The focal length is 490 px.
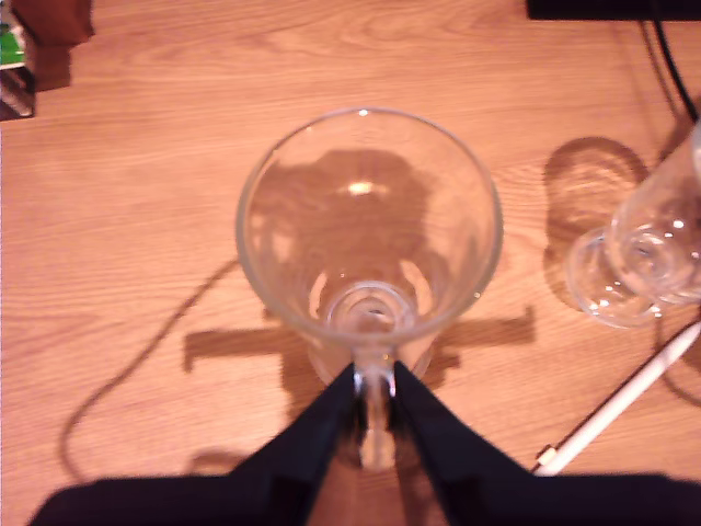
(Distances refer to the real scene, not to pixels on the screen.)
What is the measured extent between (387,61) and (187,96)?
128 millimetres

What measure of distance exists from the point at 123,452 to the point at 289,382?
0.09 meters

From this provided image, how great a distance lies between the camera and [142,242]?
290 mm

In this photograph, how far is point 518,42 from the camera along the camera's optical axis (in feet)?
1.08

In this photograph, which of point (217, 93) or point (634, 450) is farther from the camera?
point (217, 93)

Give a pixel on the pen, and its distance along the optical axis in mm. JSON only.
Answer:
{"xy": [619, 401], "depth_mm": 274}

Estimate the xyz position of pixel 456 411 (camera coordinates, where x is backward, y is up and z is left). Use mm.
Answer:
(-276, -77, -52)

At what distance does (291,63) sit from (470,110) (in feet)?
0.39

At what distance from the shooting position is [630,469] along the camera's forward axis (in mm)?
272

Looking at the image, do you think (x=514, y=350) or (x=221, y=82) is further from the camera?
(x=221, y=82)

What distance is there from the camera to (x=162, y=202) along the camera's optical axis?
295 mm

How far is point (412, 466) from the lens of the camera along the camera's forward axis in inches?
3.79

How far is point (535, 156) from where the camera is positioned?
311mm

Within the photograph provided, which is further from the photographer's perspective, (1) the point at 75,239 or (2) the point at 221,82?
(2) the point at 221,82

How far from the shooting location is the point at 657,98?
0.32 m

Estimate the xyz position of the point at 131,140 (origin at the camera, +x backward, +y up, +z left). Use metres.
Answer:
(-0.304, 0.081, 0.140)

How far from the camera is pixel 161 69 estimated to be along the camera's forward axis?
31.5 centimetres

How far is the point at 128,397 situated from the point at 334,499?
8.60 inches
